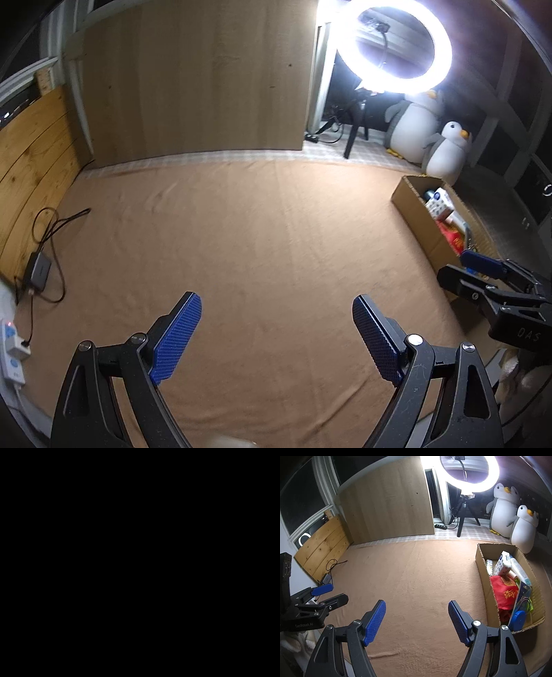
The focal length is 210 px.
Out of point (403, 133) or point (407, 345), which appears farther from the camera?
point (403, 133)

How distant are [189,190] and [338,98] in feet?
1.573

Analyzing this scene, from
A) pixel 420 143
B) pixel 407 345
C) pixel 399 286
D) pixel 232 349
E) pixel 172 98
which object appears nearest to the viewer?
pixel 407 345

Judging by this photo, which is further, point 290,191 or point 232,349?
point 290,191

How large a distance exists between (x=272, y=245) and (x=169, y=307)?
18.0cm

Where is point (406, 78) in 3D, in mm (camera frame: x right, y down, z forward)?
(315, -380, 337)

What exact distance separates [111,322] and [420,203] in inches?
22.44

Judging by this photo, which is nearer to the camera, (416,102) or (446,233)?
(446,233)

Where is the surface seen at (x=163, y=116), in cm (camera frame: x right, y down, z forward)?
(-29.0, -30.1, 42.4)

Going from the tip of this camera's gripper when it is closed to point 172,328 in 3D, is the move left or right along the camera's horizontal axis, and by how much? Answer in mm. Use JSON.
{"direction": "left", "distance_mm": 45}

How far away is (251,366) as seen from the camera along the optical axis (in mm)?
218

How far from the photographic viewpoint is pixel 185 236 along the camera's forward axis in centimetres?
32.3

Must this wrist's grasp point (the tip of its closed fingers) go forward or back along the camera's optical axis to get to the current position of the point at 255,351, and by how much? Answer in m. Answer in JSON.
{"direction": "forward", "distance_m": 0.100}

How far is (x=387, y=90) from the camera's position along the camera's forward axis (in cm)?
39.6

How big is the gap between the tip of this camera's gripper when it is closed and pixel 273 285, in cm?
16.2

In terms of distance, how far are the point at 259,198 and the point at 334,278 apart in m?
0.197

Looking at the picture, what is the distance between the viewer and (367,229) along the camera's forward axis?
371 millimetres

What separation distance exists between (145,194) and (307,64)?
1.514ft

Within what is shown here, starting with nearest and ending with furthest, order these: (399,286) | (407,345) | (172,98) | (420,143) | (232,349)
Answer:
(407,345)
(232,349)
(399,286)
(172,98)
(420,143)

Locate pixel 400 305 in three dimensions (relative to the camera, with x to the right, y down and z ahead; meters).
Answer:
(0.196, 0.112, 0.281)

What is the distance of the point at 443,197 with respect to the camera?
33.2cm

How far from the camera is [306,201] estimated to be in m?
0.398

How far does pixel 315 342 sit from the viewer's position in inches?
9.59

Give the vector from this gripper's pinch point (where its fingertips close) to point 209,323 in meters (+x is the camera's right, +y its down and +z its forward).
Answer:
(-0.087, 0.079, 0.115)

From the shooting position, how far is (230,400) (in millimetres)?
188

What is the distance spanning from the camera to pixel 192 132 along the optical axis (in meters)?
0.466

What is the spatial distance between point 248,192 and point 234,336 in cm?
26.2
